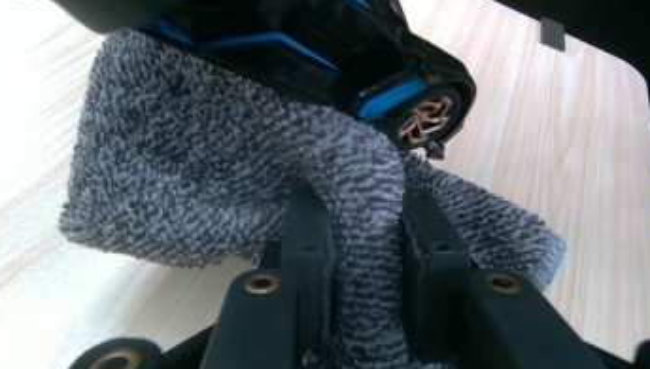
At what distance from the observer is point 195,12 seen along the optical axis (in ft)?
0.23

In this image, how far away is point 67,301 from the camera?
145 millimetres

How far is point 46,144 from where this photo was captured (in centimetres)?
18.1

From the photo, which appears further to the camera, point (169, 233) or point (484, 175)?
point (484, 175)

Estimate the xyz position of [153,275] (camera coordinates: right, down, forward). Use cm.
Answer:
(-6.7, 3.5, 15.8)

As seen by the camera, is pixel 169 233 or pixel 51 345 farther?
pixel 51 345

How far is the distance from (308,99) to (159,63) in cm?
3.3

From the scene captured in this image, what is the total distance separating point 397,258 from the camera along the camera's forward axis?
83 mm

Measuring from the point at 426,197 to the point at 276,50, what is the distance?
0.04 m

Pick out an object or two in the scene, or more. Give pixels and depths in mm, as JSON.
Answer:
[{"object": "grey towelling cloth", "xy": [203, 173], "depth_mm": 94}, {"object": "car", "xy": [316, 31], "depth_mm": 82}]

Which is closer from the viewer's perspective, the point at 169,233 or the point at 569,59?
the point at 169,233

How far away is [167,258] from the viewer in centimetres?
9.9

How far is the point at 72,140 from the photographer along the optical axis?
0.608ft

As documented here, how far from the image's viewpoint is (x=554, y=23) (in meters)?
0.38

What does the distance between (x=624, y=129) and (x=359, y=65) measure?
0.30 metres

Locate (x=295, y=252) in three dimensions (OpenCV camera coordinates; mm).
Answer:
(-5, 12, 71)

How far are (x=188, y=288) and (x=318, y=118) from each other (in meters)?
0.10

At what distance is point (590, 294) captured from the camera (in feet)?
0.67
